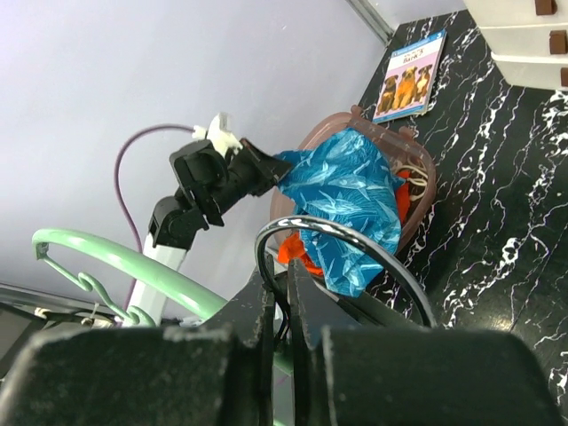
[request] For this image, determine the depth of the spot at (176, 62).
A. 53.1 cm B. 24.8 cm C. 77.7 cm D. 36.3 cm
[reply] C. 77.7 cm
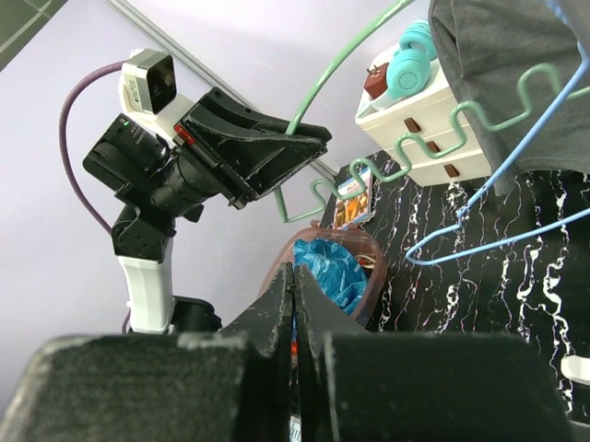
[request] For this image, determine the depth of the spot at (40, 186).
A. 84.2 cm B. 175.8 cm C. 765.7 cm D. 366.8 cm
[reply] A. 84.2 cm
